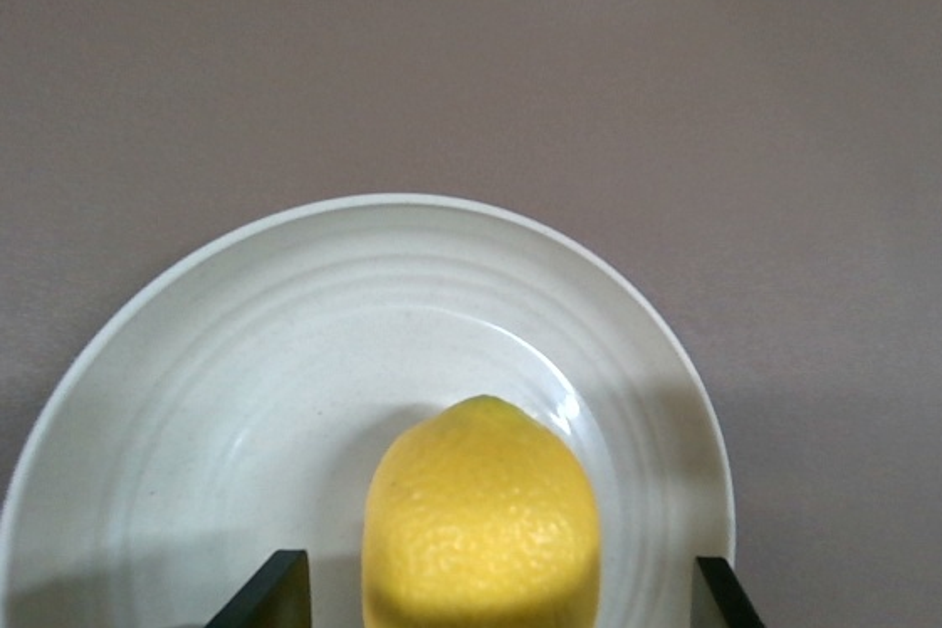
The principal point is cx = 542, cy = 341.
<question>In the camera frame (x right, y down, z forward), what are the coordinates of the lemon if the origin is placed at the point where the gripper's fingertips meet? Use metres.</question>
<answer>(-0.003, -0.022, -0.023)</answer>
